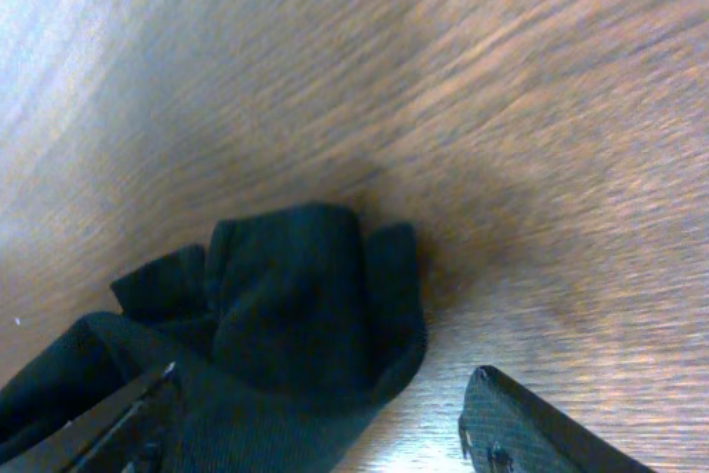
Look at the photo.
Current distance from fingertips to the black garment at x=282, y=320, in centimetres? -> 4.1cm
